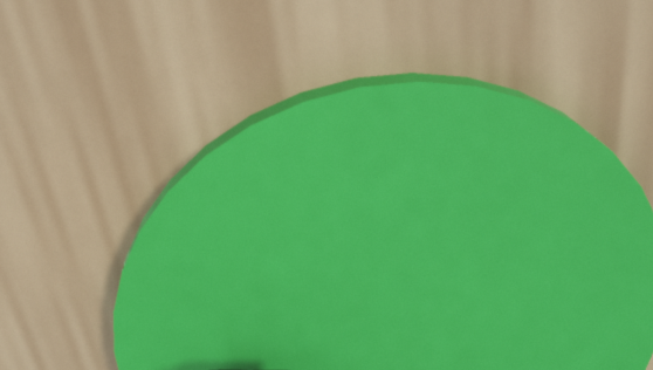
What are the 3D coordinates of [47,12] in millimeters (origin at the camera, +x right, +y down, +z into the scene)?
(-36, -22, 87)

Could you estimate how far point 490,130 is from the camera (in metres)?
0.10

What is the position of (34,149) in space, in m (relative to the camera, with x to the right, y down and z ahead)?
(-0.041, -0.005, 0.095)

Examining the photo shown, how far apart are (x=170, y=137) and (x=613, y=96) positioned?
0.205ft

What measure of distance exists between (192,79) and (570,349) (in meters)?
0.07

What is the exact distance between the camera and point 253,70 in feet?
0.31

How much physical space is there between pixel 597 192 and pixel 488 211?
1.6 centimetres

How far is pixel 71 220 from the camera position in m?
0.10

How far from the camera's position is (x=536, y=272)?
0.11 metres

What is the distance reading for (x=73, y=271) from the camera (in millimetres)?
104

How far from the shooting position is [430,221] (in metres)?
0.10

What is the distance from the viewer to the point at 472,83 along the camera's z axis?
0.310 feet

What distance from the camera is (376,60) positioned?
0.311 feet
